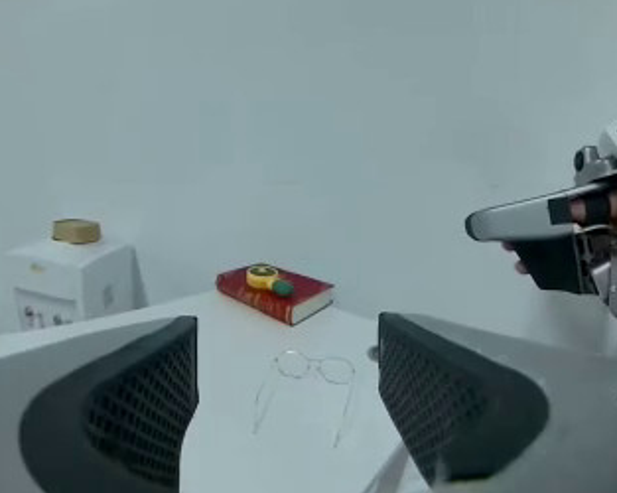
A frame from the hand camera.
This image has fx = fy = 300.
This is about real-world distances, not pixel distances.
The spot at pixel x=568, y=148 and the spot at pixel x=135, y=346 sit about 145.2 centimeters from each other.
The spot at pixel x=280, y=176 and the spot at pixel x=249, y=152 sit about 12.9 centimeters from each other.
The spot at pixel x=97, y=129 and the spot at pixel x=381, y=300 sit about 117.9 centimeters from each other.
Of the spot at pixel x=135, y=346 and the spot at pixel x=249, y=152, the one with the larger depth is the spot at pixel x=249, y=152.
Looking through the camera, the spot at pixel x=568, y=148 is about 95.2 centimeters away.
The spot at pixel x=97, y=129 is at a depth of 87.1 centimeters.
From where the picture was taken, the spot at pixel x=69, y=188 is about 92.2 centimeters away.
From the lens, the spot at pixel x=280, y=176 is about 93.3 centimeters away.
